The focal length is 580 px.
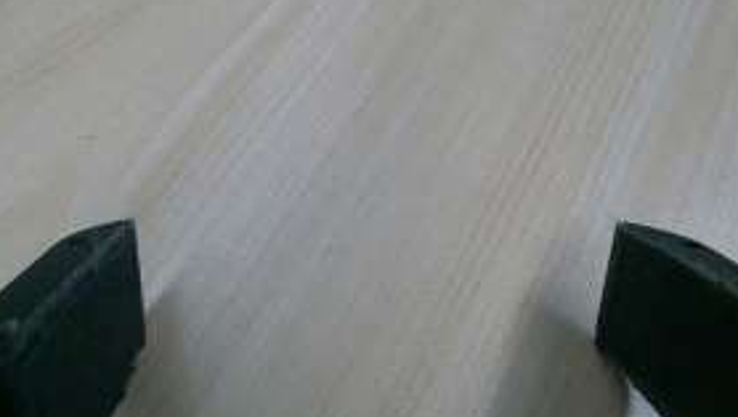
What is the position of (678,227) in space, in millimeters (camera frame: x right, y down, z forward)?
(61, 4, 120)

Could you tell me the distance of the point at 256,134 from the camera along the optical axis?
123mm

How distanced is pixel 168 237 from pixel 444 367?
57 millimetres

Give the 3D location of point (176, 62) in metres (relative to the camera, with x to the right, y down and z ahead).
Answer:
(-0.045, -0.034, 0.131)

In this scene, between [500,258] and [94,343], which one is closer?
[94,343]

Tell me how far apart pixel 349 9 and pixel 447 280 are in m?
0.073

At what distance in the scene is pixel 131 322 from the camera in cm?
8.2

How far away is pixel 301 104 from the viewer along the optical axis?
0.128 meters

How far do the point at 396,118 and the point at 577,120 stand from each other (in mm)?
40

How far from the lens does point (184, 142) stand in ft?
0.395

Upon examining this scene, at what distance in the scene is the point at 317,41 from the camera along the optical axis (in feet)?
0.450

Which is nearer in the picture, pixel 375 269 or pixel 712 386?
pixel 712 386

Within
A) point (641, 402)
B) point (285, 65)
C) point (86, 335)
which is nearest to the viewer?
point (86, 335)

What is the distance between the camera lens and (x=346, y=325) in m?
0.105

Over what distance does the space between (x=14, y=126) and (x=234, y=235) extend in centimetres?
5.6

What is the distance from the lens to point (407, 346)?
0.104 m

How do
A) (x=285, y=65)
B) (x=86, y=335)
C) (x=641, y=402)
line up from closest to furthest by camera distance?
(x=86, y=335)
(x=641, y=402)
(x=285, y=65)

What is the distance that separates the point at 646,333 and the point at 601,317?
2.1cm

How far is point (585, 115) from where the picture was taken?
0.132 m

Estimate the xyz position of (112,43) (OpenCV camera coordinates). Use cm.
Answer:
(-6.1, -3.9, 13.2)

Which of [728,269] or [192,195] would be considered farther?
[192,195]

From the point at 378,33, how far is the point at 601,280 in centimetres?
7.5

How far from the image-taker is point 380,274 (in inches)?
4.33
